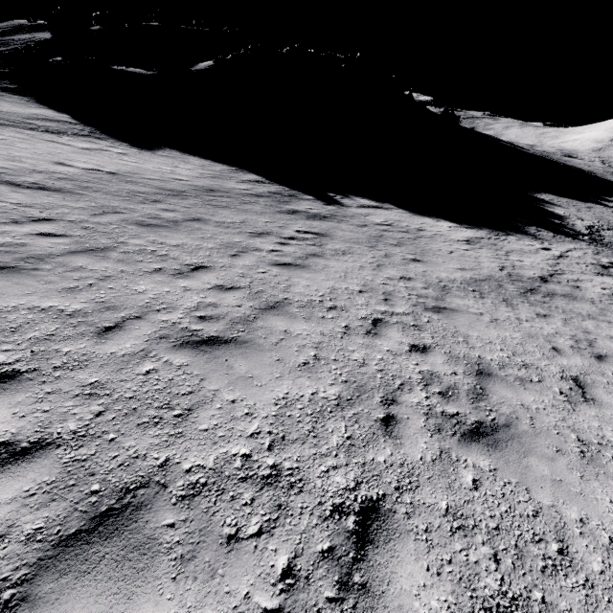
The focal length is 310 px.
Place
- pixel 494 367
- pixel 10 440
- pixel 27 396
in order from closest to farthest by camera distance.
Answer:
pixel 10 440, pixel 27 396, pixel 494 367

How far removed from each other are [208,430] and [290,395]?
3.79 feet

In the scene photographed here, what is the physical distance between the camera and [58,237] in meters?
6.77

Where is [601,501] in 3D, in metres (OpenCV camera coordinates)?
(3.53, 2.33, 3.67)

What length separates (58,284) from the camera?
516 centimetres

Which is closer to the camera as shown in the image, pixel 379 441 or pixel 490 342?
pixel 379 441

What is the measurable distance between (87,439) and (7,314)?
2.67 meters

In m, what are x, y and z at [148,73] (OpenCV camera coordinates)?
(-17.03, -25.21, 33.12)

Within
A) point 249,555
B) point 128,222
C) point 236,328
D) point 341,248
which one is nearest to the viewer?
point 249,555

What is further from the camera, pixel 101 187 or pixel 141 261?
pixel 101 187

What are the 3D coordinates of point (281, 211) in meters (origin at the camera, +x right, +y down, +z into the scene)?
(-1.15, -4.30, 13.84)

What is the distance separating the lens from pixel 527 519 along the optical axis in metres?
3.25

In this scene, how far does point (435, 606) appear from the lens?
2408 millimetres

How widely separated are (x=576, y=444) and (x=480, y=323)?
12.1 ft

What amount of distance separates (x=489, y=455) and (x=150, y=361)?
457 cm

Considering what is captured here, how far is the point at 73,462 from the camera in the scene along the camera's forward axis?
9.06 ft

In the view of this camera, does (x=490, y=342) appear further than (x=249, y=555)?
Yes

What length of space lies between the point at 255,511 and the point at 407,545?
140 centimetres

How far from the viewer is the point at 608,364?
7223mm

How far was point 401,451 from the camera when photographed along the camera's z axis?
3678mm

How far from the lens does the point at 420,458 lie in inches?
144

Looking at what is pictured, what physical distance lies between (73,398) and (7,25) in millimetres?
82510

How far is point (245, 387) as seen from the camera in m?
4.04
